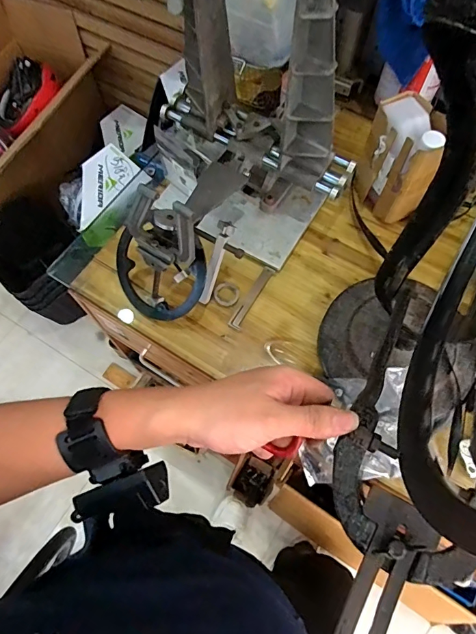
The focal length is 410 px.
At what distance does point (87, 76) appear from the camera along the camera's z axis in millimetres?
1469

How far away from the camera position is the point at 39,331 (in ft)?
5.277

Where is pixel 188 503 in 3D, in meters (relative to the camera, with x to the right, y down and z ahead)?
(-0.159, 0.600, 1.309)

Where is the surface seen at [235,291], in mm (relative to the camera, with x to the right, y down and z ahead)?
(-4, -47, 741)

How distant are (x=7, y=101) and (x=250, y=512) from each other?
1736 millimetres

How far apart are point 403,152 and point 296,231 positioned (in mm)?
220

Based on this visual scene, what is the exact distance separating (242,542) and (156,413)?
1.130 m

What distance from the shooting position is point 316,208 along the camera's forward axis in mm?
796

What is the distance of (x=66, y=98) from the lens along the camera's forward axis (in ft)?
4.596

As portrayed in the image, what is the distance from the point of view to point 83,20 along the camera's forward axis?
4.890ft

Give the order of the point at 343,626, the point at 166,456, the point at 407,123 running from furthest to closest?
1. the point at 166,456
2. the point at 407,123
3. the point at 343,626

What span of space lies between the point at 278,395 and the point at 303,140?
50.9cm

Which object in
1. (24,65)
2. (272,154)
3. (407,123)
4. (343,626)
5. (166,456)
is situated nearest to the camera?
(343,626)

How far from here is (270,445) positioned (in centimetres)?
31.1

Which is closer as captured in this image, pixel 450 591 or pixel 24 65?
pixel 450 591

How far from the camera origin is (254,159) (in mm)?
737

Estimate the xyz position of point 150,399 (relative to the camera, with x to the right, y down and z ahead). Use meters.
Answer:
(-0.064, 0.060, 0.298)

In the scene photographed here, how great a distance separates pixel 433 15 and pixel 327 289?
0.516 metres

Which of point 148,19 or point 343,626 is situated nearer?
point 343,626

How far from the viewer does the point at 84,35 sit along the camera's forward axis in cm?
152.0

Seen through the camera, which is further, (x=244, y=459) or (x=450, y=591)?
(x=244, y=459)

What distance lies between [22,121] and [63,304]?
0.656 metres

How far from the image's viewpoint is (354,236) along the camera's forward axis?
0.790m
